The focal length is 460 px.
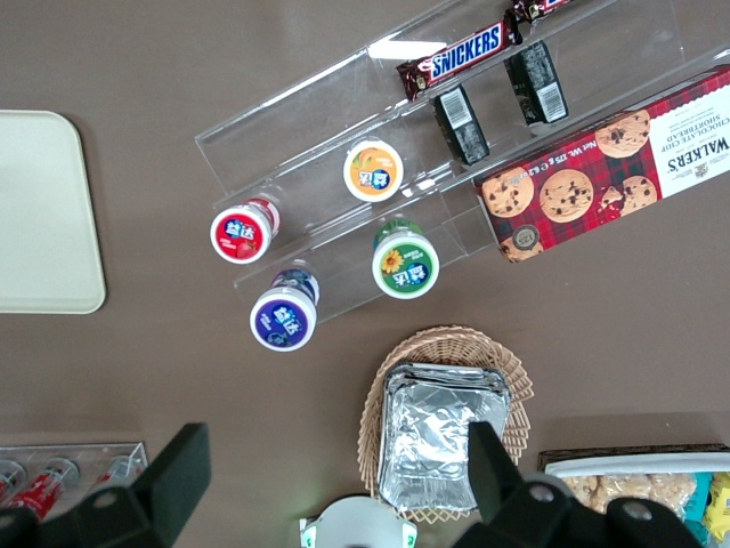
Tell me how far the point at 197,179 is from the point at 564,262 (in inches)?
18.99

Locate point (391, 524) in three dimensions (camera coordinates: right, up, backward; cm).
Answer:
(2.9, -37.1, -66.4)

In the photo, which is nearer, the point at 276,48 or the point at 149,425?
the point at 276,48

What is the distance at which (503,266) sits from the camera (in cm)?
60.1

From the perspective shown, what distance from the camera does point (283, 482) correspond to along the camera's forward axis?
69.3 cm

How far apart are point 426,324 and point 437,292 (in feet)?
0.160

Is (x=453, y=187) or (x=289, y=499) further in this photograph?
(x=289, y=499)

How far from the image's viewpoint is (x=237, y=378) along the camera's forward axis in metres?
0.643

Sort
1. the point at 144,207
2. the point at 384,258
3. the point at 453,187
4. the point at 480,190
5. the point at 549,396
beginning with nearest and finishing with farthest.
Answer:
the point at 384,258 → the point at 480,190 → the point at 453,187 → the point at 144,207 → the point at 549,396

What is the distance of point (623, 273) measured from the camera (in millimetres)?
606

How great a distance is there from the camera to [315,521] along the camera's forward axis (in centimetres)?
69.3

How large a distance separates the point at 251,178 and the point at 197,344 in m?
0.245

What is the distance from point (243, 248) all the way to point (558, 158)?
29.6 cm

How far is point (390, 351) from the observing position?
633 mm

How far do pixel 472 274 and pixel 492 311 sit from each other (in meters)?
0.061

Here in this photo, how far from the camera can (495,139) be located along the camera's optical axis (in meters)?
0.552

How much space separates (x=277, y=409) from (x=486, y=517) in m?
0.584

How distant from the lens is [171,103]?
53.8 cm

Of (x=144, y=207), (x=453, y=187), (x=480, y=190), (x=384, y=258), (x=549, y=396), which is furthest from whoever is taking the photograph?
(x=549, y=396)

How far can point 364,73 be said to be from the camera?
20.73 inches

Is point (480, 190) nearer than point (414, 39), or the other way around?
point (480, 190)

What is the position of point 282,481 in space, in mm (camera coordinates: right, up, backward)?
(-137, -321, -692)

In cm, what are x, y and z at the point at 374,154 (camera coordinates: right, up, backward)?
(0.2, 9.6, -37.5)
